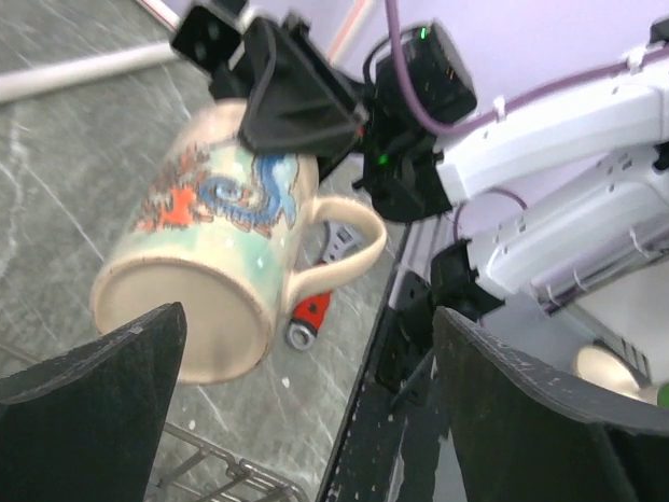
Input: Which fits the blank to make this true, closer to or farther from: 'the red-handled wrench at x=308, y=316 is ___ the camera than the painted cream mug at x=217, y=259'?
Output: Farther from.
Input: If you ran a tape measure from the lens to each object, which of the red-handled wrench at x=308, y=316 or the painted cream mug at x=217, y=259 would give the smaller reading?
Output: The painted cream mug.
